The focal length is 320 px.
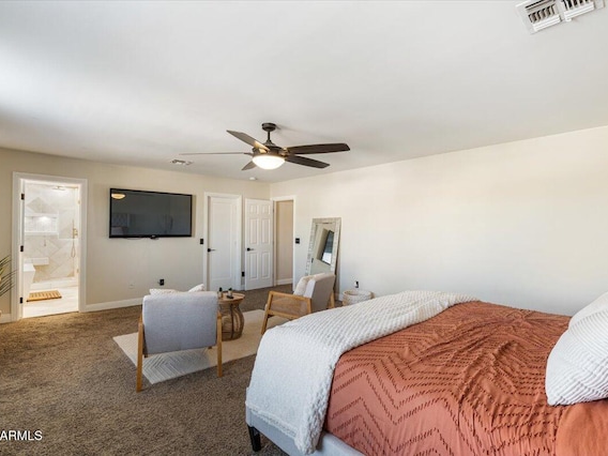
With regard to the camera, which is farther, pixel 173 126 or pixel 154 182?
pixel 154 182

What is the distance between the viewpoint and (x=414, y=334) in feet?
6.45

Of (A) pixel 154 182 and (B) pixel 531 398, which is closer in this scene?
(B) pixel 531 398

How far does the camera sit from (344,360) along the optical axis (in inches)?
63.2

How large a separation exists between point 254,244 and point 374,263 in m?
2.93

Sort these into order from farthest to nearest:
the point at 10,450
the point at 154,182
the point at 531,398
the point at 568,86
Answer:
the point at 154,182, the point at 568,86, the point at 10,450, the point at 531,398

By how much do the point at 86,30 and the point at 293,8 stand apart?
3.96 ft

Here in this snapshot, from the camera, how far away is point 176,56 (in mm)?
2062

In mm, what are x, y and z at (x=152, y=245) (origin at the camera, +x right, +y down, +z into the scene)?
(-2780, 326, 5837)

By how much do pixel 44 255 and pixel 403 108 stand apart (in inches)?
326

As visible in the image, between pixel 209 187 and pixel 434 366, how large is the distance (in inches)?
229

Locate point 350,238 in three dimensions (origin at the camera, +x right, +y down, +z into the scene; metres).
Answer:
(0.85, 0.19, 5.75)

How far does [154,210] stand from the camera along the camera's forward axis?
19.0 ft

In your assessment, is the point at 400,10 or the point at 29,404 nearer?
the point at 400,10

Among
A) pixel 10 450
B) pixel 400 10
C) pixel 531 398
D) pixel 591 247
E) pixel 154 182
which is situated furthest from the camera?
pixel 154 182

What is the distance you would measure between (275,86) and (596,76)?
2.34 metres

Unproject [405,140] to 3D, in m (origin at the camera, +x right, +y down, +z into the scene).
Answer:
(1.24, -1.07, 3.88)

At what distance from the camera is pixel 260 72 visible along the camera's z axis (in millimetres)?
2244

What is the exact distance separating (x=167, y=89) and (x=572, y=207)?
4.19 m

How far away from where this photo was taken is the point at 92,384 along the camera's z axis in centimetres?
276

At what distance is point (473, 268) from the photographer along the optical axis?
4.14 metres

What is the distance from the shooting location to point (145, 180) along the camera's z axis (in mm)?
5733

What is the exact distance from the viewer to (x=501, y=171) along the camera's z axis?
12.9 ft
